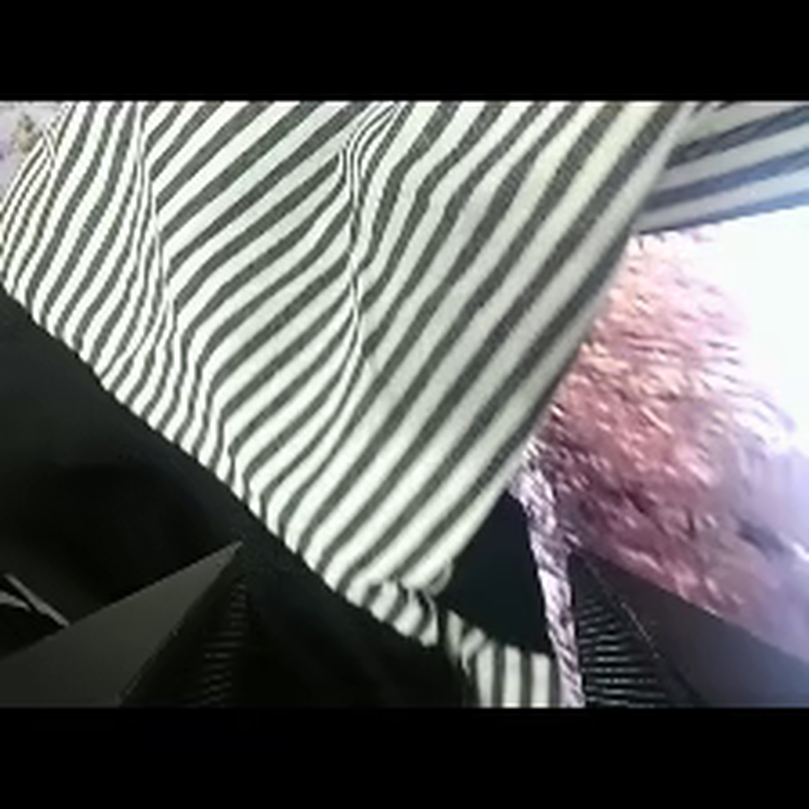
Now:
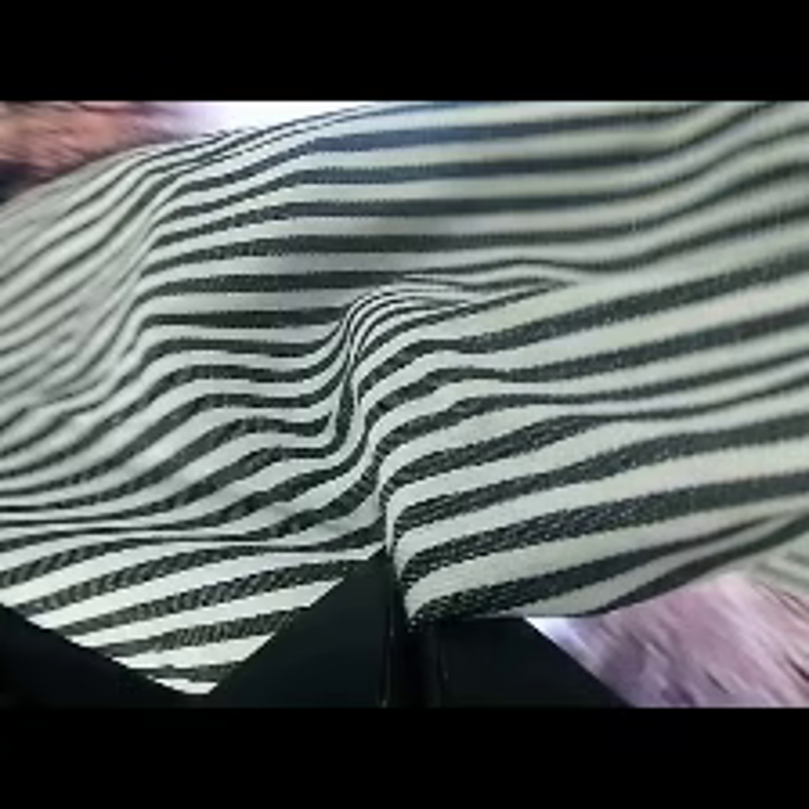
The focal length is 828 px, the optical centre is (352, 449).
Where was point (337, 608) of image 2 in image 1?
on the gripper
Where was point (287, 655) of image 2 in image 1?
on the gripper
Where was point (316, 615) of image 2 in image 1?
on the gripper
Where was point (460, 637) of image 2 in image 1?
on the gripper
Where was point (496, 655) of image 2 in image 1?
on the gripper
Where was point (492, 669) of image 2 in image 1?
on the gripper
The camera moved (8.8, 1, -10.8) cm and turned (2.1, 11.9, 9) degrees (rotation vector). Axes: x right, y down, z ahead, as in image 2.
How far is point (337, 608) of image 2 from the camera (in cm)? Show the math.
Same point in image 1: it moves with the camera, so can't triangulate
Depth ~ 13.6 cm
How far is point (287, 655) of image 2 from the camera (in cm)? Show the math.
Same point in image 1: it moves with the camera, so can't triangulate
Depth ~ 11.8 cm
